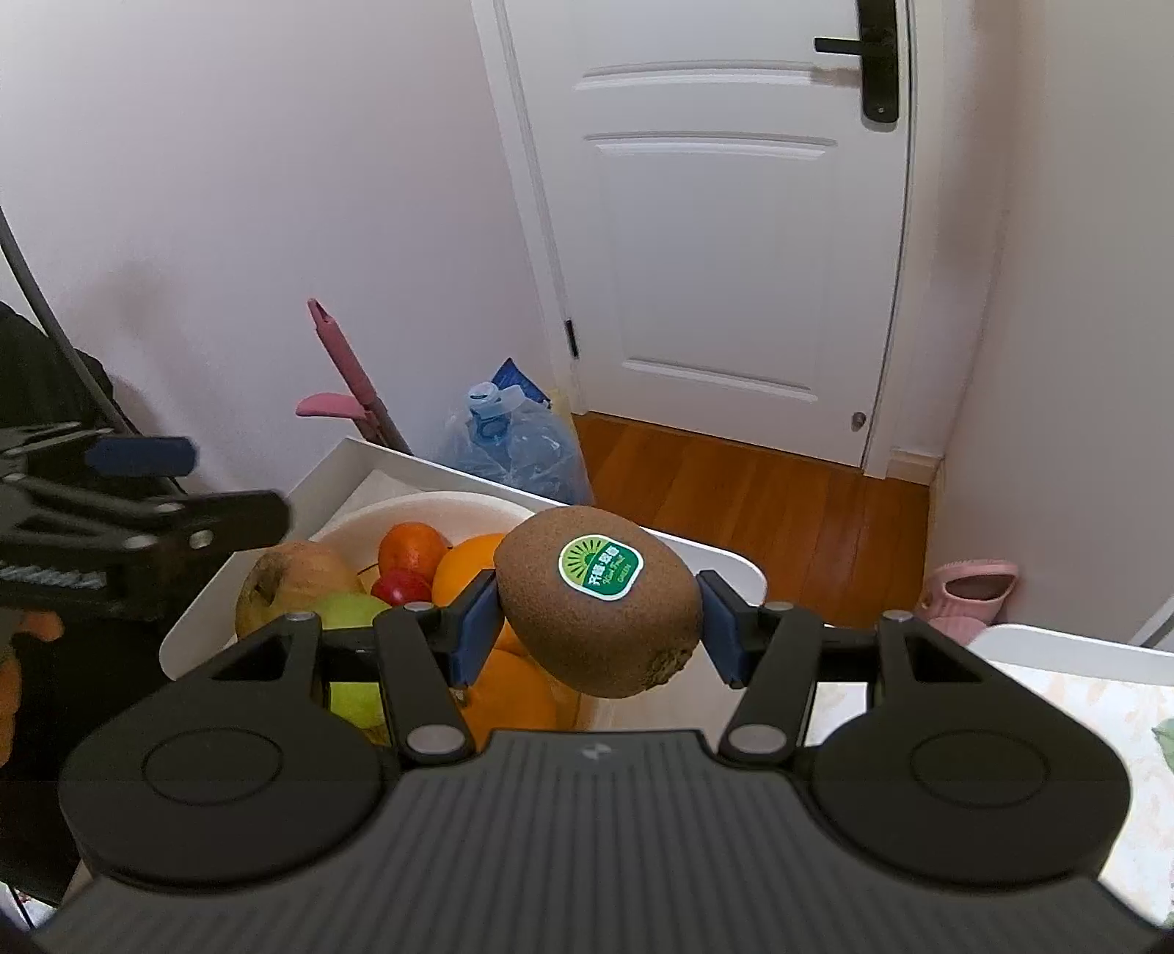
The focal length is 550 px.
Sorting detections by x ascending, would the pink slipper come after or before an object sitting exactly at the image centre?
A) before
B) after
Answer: B) after
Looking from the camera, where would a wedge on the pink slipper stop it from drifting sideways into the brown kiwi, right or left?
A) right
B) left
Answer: B) left
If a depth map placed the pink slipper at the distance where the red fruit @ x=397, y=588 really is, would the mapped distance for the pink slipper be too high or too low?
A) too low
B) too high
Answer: A) too low
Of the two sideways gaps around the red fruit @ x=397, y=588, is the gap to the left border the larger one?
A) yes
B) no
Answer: B) no
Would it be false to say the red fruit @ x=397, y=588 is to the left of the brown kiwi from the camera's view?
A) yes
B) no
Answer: B) no
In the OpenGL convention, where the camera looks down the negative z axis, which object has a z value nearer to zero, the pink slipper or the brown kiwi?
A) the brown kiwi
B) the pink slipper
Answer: A) the brown kiwi
